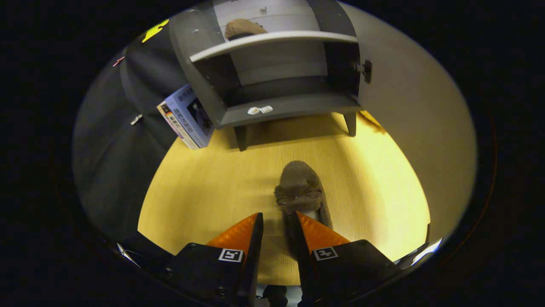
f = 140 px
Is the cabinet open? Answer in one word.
Yes
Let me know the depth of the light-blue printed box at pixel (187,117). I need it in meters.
0.345
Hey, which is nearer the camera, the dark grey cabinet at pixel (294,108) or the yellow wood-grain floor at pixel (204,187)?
dark grey cabinet
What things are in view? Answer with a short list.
Grey cabinet, brown footwear, blue box, gripper jaws, wooden surface
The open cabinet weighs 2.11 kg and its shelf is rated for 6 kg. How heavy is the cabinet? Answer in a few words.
2.11 kg
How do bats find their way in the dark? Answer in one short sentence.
Most bats make high-pitched calls and listen for the echoes.
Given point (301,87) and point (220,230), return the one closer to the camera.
point (220,230)
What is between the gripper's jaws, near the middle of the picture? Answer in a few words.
A brown slipper or shoe
